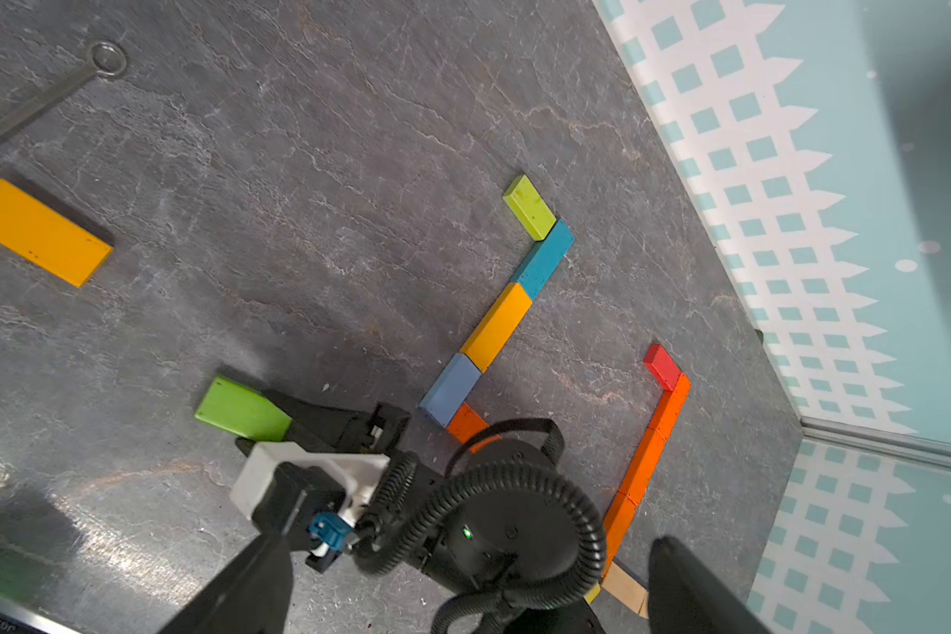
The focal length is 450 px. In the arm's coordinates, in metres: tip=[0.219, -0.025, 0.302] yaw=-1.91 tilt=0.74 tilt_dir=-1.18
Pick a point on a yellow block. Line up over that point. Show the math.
Yellow block: at (6, 217)
Where the gripper would land: (242, 378)
Offset right in the picture ≈ -0.123 m
Offset up in the picture ≈ 0.098 m
Picture right, in the arm's axes = (cos(yaw), sin(yaw)) = (cos(-1.91), sin(-1.91)) = (-0.333, -0.943)
Picture up, in the arm's axes = (-sin(yaw), cos(yaw)) = (0.943, -0.333)
Move = offset right × picture right + offset up × picture up = -0.123 × (-0.333, -0.943) + 0.098 × (0.943, -0.333) = (0.133, 0.083) m
New position = tip + move = (0.219, -0.025) + (0.133, 0.083) = (0.352, 0.058) m
Length of the move = √(0.133² + 0.083²) = 0.157 m
Already lined up (within 0.02 m)? 0.157 ≥ 0.02, so no
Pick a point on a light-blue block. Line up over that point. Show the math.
Light-blue block: at (457, 380)
Where the gripper would land: (242, 378)
Offset right in the picture ≈ 0.179 m
Offset up in the picture ≈ -0.015 m
Picture right, in the arm's axes = (cos(yaw), sin(yaw)) = (cos(-1.91), sin(-1.91)) = (-0.333, -0.943)
Picture up, in the arm's axes = (-sin(yaw), cos(yaw)) = (0.943, -0.333)
Move = offset right × picture right + offset up × picture up = 0.179 × (-0.333, -0.943) + (-0.015) × (0.943, -0.333) = (-0.074, -0.164) m
New position = tip + move = (0.219, -0.025) + (-0.074, -0.164) = (0.145, -0.189) m
Length of the move = √((-0.074)² + (-0.164)²) = 0.180 m
Already lined up (within 0.02 m)? 0.180 ≥ 0.02, so no
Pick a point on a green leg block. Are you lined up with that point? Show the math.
Green leg block: at (236, 408)
Where the gripper would land: (242, 378)
Offset right in the picture ≈ -0.006 m
Offset up in the picture ≈ -0.017 m
Picture right, in the arm's axes = (cos(yaw), sin(yaw)) = (cos(-1.91), sin(-1.91)) = (-0.333, -0.943)
Picture up, in the arm's axes = (-sin(yaw), cos(yaw)) = (0.943, -0.333)
Move = offset right × picture right + offset up × picture up = -0.006 × (-0.333, -0.943) + (-0.017) × (0.943, -0.333) = (-0.014, 0.011) m
New position = tip + move = (0.219, -0.025) + (-0.014, 0.011) = (0.205, -0.014) m
Length of the move = √((-0.014)² + 0.011²) = 0.018 m
Lined up (within 0.02 m)? 0.018 < 0.02, so yes
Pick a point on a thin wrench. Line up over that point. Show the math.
Thin wrench: at (105, 58)
Where the gripper would land: (242, 378)
Offset right in the picture ≈ -0.079 m
Offset up in the picture ≈ 0.199 m
Picture right, in the arm's axes = (cos(yaw), sin(yaw)) = (cos(-1.91), sin(-1.91)) = (-0.333, -0.943)
Picture up, in the arm's axes = (-sin(yaw), cos(yaw)) = (0.943, -0.333)
Move = offset right × picture right + offset up × picture up = -0.079 × (-0.333, -0.943) + 0.199 × (0.943, -0.333) = (0.214, 0.008) m
New position = tip + move = (0.219, -0.025) + (0.214, 0.008) = (0.433, -0.017) m
Length of the move = √(0.214² + 0.008²) = 0.214 m
Already lined up (within 0.02 m)? 0.214 ≥ 0.02, so no
